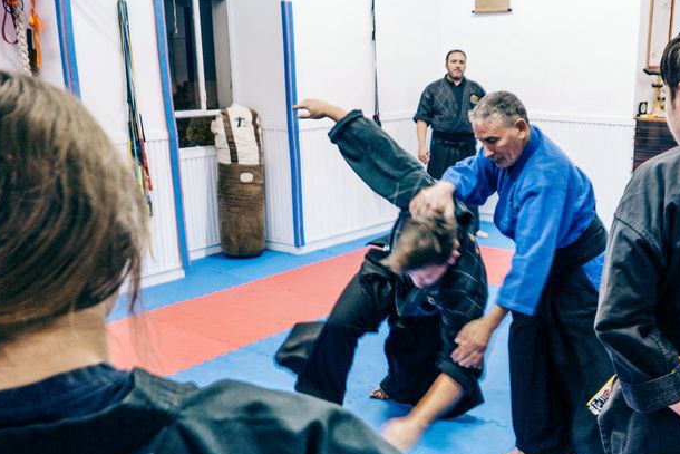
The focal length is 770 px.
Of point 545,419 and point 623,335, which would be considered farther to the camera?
point 545,419

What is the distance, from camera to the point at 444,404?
7.66ft

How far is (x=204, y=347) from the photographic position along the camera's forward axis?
16.1 ft

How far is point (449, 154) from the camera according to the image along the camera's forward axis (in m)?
7.70

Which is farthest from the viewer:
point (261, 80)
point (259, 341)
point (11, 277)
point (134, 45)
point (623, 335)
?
point (261, 80)

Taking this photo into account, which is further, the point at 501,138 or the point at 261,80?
the point at 261,80

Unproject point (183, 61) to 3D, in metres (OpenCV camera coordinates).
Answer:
(-1.40, -1.49, 7.31)

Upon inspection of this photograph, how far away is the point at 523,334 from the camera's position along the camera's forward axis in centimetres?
318

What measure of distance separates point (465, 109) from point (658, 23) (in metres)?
2.07

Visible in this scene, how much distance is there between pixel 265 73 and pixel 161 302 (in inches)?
96.4

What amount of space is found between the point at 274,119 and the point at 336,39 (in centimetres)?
97

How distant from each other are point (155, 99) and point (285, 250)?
6.25 feet

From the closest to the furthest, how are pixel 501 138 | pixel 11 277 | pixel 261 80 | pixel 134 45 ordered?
pixel 11 277, pixel 501 138, pixel 134 45, pixel 261 80

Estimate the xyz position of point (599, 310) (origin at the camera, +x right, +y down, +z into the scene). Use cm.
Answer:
(57, 18, 163)

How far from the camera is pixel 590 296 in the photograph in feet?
10.2

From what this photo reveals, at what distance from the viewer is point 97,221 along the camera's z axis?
65 centimetres

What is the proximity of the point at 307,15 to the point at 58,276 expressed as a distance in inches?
264

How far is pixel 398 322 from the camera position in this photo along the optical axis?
3588mm

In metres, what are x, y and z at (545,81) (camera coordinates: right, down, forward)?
(2.13, -1.50, 7.93)

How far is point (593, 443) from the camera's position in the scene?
10.1 feet

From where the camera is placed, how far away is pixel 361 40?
7.64m

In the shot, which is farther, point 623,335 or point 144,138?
point 144,138

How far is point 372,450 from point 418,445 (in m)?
2.97
